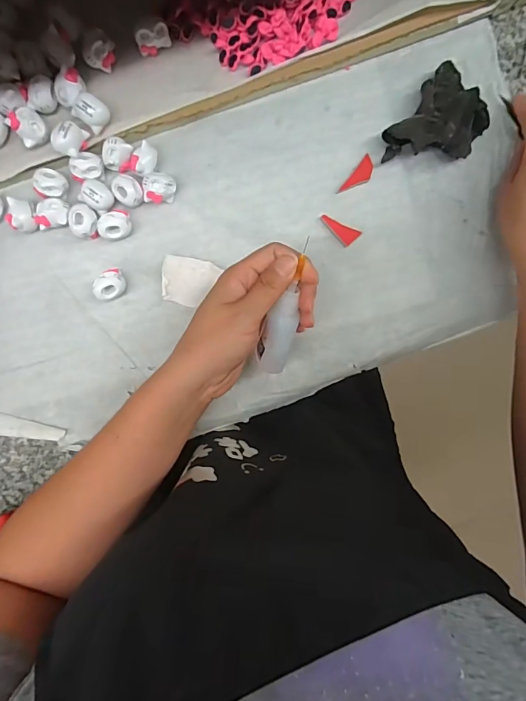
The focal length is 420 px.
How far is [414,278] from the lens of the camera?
0.35 metres

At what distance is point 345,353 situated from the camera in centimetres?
35.3

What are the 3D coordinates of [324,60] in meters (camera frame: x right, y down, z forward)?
(0.049, -0.230, 0.325)

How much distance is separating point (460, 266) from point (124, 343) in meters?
0.29

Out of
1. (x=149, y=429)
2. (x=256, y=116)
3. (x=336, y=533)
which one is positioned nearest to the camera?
(x=336, y=533)

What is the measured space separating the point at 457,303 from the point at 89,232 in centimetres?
30.5

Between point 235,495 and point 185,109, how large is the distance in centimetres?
29.1

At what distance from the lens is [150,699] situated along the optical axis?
6.53 inches

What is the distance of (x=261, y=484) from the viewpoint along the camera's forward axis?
0.28 meters

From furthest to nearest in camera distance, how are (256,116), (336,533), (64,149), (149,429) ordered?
(256,116) → (64,149) → (149,429) → (336,533)

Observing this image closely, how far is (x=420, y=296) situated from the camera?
351 millimetres

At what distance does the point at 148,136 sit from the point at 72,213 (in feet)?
0.28

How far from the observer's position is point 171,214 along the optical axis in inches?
13.30

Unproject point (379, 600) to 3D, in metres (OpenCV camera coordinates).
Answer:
(0.055, 0.118, 0.202)

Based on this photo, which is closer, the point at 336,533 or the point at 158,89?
the point at 336,533

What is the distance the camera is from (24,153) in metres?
0.31

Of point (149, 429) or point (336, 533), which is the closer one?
point (336, 533)

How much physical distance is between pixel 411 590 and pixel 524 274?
244 millimetres

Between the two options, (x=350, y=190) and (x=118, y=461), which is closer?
(x=118, y=461)

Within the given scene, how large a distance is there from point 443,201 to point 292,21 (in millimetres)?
185

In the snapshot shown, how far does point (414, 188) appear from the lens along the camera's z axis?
1.144ft

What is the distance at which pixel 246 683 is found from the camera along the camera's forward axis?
0.569 feet

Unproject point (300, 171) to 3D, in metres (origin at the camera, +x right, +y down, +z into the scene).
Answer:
(0.031, -0.147, 0.339)
